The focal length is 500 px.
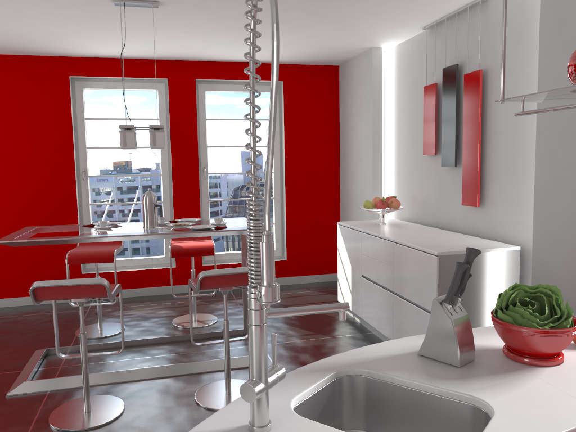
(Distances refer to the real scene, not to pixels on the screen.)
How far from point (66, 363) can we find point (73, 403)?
0.73 meters

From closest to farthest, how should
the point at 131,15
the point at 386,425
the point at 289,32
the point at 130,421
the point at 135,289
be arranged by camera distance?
the point at 386,425 → the point at 130,421 → the point at 131,15 → the point at 289,32 → the point at 135,289

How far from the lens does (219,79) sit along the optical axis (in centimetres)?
559

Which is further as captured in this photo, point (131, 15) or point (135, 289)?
point (135, 289)

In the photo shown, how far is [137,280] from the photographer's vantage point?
18.3 ft

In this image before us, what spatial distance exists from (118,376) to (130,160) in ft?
9.27

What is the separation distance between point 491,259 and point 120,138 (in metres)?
2.61

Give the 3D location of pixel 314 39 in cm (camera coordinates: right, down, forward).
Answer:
(25, -165, 468)

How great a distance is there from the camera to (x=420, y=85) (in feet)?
14.9

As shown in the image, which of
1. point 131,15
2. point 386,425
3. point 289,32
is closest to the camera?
point 386,425

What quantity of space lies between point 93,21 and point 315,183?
3005 millimetres

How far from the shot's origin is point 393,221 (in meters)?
4.75

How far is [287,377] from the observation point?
52.0 inches

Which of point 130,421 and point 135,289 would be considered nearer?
point 130,421

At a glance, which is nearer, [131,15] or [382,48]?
[131,15]

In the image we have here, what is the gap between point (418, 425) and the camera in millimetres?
1286

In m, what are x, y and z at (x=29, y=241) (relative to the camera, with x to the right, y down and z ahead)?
(-1.62, 0.16, 3.13)

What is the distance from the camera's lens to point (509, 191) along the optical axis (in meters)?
3.44

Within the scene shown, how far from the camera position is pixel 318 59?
5586mm

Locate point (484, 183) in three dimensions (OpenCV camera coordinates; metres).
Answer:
(1.46, -0.24, 3.71)

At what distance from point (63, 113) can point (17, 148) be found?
577mm

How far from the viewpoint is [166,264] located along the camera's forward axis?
18.9 ft

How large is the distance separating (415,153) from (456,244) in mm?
1527
